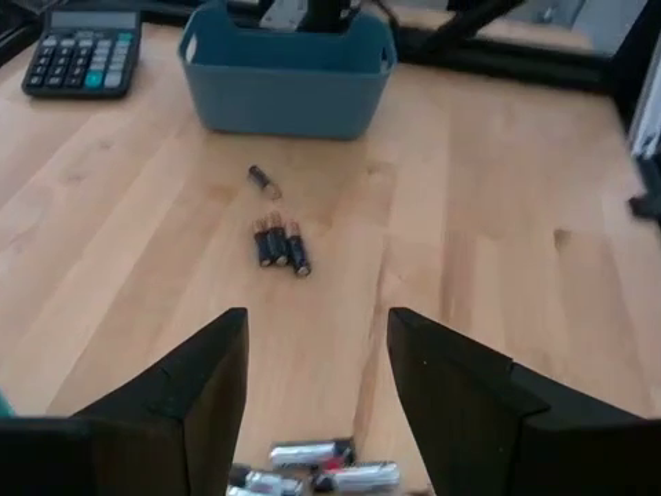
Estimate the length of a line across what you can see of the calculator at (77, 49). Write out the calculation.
Physical span ≈ 12.0 cm
Endpoints: (36, 48), (137, 51)
Apparent span = √((137 − 36)² + (51 − 48)²) = 101 px
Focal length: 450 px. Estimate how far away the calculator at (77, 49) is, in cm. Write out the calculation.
Depth = focal length × physical span ÷ apparent span = 450 × 12.0 ÷ 101 = 53.5 cm
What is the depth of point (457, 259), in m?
0.366
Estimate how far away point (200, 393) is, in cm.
6.6
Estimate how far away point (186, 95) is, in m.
0.512
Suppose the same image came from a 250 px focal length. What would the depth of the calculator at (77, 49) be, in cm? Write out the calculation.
Depth = focal length × physical span ÷ apparent span = 250 × 12.0 ÷ 101 = 29.7 cm
